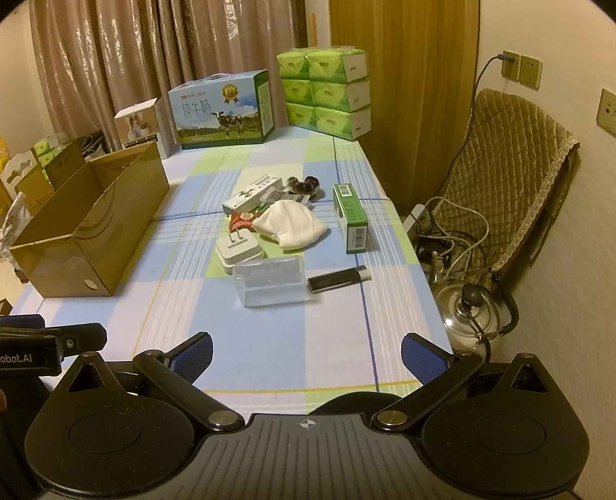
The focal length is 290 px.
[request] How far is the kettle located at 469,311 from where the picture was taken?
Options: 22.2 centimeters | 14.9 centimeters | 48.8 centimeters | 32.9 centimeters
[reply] 48.8 centimeters
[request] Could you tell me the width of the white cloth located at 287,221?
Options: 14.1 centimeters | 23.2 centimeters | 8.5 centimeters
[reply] 8.5 centimeters
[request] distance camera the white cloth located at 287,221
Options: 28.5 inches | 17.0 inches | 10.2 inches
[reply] 17.0 inches
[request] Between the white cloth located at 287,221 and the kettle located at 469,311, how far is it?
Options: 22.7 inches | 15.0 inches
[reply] 15.0 inches
